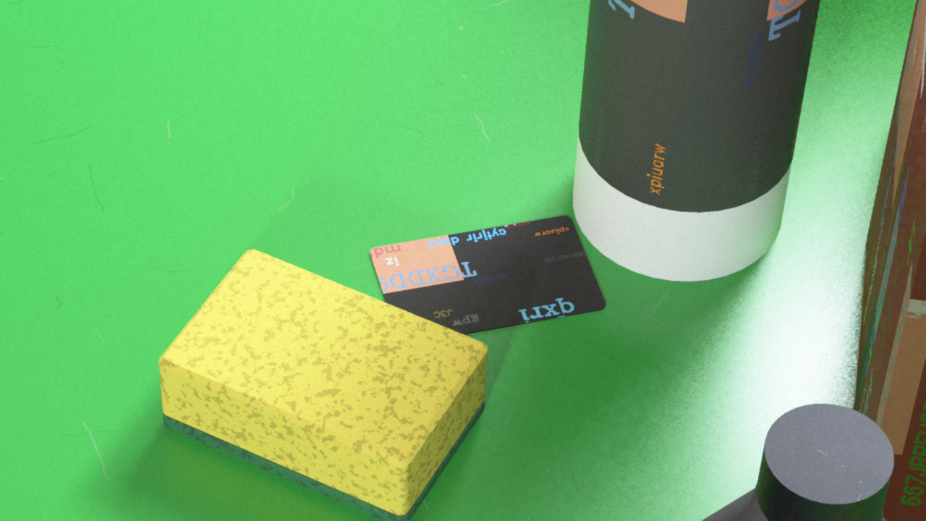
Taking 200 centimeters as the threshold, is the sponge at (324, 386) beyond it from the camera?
No
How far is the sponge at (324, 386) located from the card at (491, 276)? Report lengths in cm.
11.9
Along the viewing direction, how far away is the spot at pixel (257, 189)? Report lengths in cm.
109.8
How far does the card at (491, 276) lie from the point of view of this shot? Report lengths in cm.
106.7
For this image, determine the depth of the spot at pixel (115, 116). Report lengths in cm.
112.5
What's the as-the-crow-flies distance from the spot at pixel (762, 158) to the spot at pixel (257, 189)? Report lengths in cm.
21.4
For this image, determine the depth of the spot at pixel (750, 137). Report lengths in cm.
101.7
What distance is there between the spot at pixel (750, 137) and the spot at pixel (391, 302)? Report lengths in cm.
15.9
